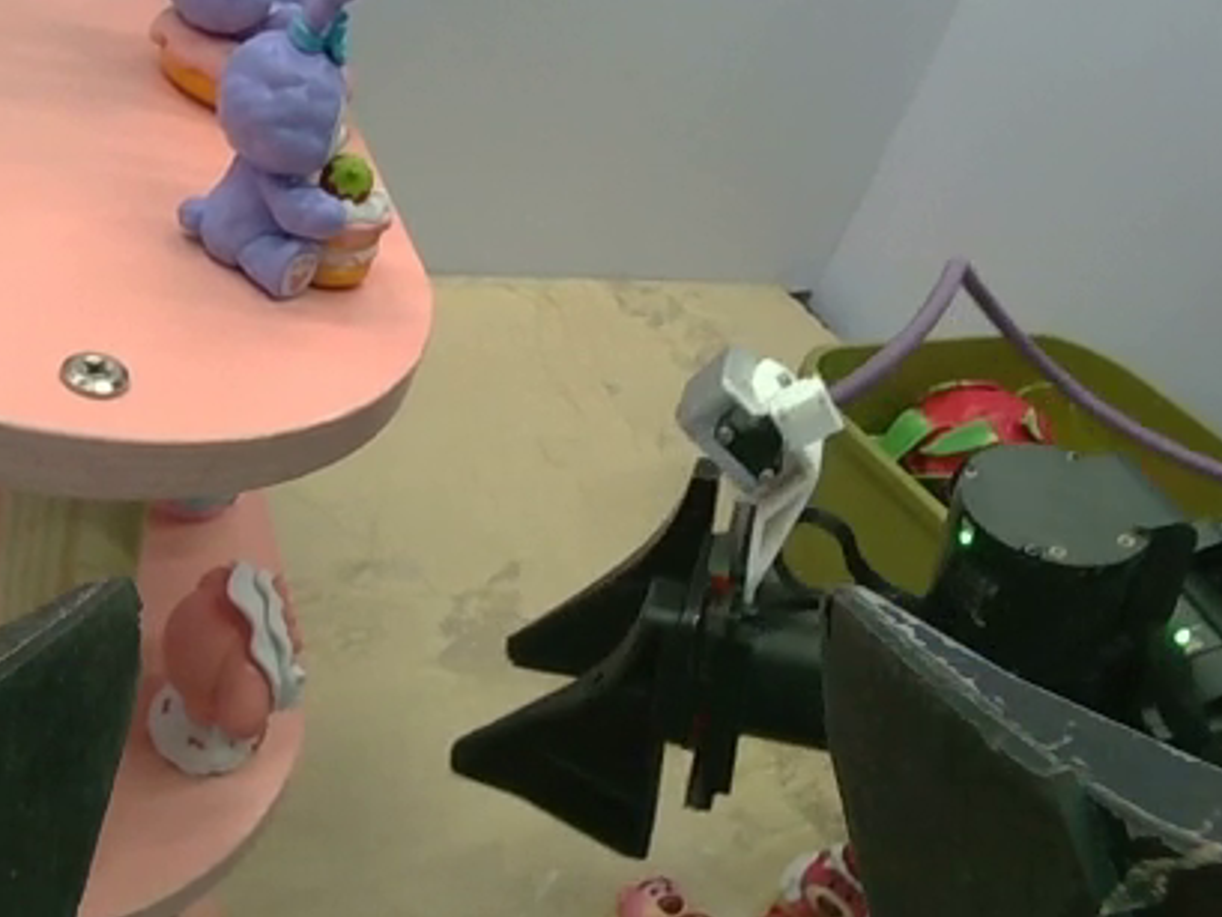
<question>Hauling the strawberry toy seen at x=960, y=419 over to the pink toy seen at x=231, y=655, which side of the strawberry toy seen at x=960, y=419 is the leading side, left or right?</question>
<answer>Left.</answer>
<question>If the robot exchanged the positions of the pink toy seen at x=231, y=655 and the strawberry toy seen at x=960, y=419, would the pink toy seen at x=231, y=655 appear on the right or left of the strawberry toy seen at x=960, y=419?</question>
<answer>Right.</answer>
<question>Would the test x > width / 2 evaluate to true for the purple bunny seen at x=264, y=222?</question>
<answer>No.</answer>
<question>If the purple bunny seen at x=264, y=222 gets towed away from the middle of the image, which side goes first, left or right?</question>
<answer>Left.</answer>
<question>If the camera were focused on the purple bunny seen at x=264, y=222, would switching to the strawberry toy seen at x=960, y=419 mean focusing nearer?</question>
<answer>No.</answer>
